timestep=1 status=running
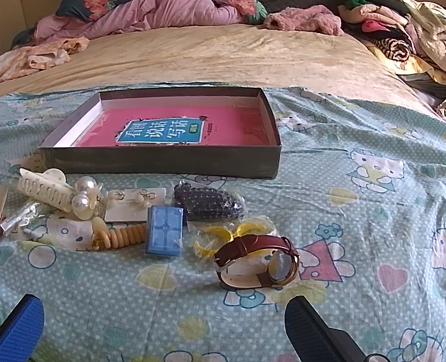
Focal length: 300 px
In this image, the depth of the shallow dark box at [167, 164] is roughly 34.2 centimeters.
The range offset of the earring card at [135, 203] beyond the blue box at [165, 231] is 4.9 centimeters.
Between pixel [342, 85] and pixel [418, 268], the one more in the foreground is pixel [418, 268].
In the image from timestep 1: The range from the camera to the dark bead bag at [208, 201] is 29.3 centimeters.
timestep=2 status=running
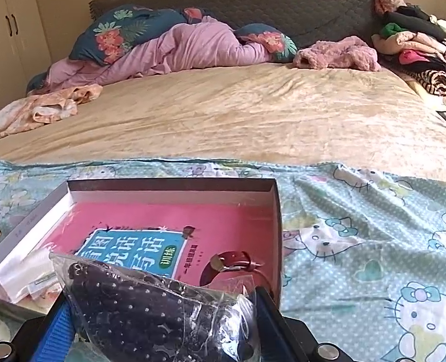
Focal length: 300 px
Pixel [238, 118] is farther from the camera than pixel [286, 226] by 34.8 centimeters.
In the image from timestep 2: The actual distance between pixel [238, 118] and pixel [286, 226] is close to 40.1 centimeters.
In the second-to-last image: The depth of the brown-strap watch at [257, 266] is 26.0 centimeters.
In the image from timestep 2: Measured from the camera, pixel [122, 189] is 39.5 centimeters away.
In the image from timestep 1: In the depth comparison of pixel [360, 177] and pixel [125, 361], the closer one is pixel [125, 361].
